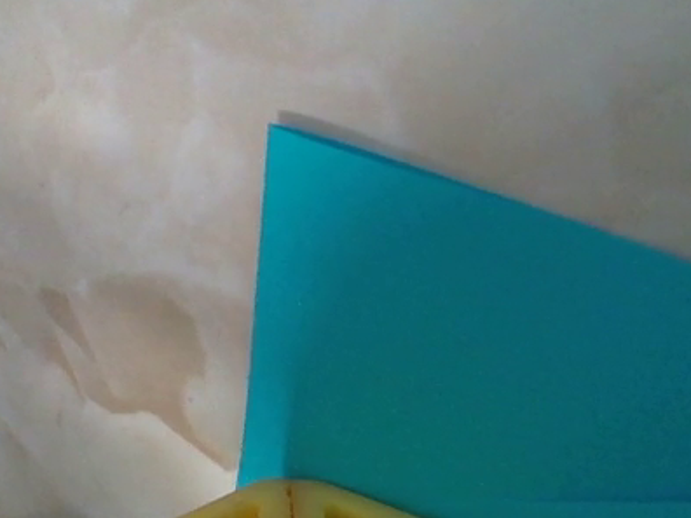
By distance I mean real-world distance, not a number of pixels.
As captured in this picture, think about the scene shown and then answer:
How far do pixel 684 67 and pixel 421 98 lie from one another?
0.022 meters

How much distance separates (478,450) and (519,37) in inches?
1.61

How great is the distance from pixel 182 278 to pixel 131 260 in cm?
1.0

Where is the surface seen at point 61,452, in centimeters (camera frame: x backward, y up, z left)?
(-13.0, -3.8, 5.5)

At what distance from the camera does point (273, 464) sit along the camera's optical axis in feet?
0.300

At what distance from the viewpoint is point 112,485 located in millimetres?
122

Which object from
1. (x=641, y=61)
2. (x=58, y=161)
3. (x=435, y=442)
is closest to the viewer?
(x=641, y=61)

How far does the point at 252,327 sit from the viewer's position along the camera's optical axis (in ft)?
0.285

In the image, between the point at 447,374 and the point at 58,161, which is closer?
the point at 447,374

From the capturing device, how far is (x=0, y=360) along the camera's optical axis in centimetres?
13.3

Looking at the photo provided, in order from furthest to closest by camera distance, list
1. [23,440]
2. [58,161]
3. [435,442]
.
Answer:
[23,440]
[58,161]
[435,442]

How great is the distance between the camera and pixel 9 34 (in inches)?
3.82

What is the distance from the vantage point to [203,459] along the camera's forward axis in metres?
0.103

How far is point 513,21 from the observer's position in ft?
0.188

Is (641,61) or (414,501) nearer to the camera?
(641,61)

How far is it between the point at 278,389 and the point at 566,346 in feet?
0.123

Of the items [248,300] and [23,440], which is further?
[23,440]

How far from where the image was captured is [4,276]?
12.1cm

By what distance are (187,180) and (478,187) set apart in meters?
0.039

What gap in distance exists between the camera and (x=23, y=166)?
0.106 meters

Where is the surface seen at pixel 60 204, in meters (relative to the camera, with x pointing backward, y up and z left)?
(-0.103, 0.008, 0.044)

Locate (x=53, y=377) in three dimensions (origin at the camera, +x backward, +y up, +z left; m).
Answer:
(-0.122, -0.022, 0.054)

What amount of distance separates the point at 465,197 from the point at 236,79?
29 mm
